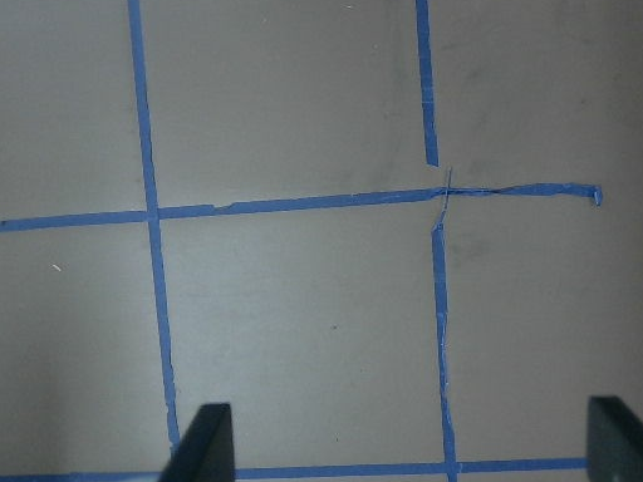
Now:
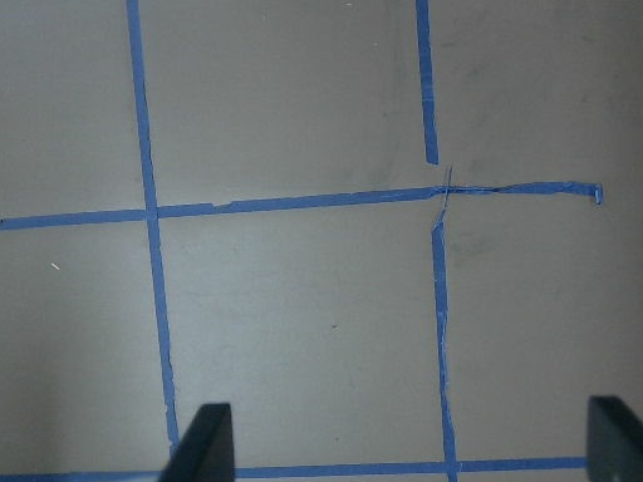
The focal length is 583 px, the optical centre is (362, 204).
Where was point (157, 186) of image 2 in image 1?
[158, 187]
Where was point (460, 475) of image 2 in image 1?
[460, 476]
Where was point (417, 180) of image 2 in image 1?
[417, 181]
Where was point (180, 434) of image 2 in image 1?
[180, 435]
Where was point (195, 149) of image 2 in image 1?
[196, 151]
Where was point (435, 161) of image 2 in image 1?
[435, 162]
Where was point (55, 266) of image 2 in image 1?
[57, 267]
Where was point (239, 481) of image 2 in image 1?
out of view
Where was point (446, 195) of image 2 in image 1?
[446, 196]
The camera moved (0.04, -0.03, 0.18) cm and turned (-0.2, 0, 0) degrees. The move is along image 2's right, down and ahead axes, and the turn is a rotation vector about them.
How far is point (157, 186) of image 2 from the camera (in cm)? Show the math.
Match in image 1: (158, 187)
Lens distortion: small
With the camera's turn undone = (158, 187) rotated by (0.2, 0, 0) degrees = (158, 185)
Disparity in x = 158 - 157 = 1 px, too small to triangulate
Estimated depth ≈ 50.5 cm
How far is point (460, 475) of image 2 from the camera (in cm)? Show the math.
Match in image 1: (460, 476)
Lens distortion: small
With the camera's turn undone = (460, 476) rotated by (0.2, 0, 0) degrees = (460, 474)
Disparity in y = 474 - 475 = -1 px, too small to triangulate
Estimated depth ≈ 50.5 cm
